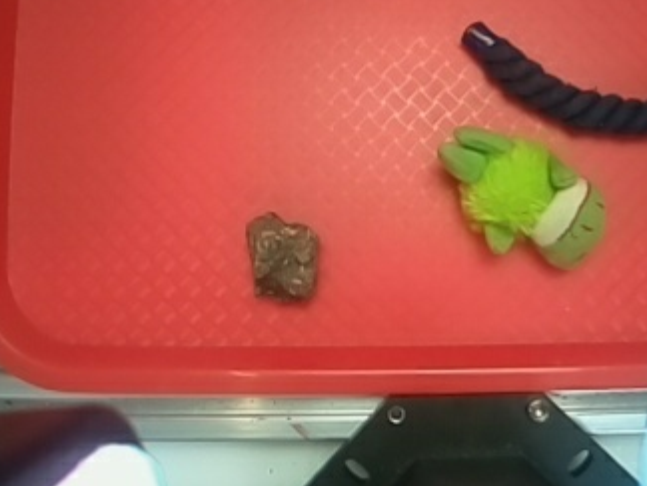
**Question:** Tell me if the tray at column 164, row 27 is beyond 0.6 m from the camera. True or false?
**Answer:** False

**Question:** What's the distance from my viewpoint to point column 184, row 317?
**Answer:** The camera sees point column 184, row 317 at a depth of 29.8 cm.

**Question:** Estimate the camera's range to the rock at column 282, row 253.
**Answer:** The depth of the rock at column 282, row 253 is 27.4 cm.

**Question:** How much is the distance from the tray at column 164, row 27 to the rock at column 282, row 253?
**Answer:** Between the tray at column 164, row 27 and the rock at column 282, row 253, the distance is 12.0 cm.

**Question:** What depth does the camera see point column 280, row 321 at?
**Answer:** From the lens, point column 280, row 321 is about 29.3 cm away.

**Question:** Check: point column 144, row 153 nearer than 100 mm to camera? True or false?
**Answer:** False

